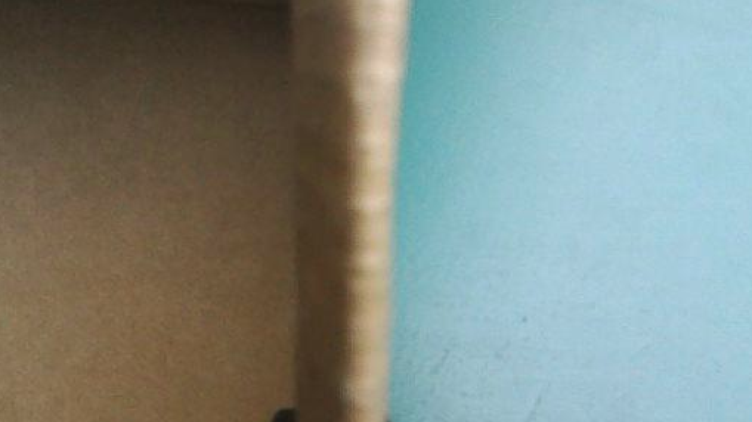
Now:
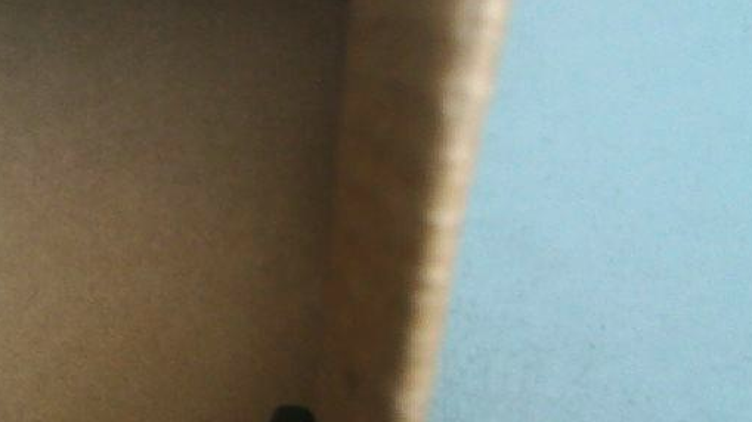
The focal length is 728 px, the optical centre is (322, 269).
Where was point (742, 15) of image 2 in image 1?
out of view
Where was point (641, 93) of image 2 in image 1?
[728, 276]
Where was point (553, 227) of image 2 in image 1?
[642, 402]
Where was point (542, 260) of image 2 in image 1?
out of view
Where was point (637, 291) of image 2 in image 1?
out of view
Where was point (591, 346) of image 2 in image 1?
out of view
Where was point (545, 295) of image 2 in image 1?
out of view
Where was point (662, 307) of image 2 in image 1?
out of view
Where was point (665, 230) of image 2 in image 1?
out of view
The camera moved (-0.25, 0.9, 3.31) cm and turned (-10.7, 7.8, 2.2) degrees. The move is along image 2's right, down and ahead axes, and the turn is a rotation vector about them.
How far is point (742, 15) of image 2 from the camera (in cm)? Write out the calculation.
Same point in image 1: out of view, so can't triangulate
Estimated depth ~ 34.3 cm
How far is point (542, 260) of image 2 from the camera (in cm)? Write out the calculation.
Same point in image 1: out of view, so can't triangulate
Estimated depth ~ 32.0 cm
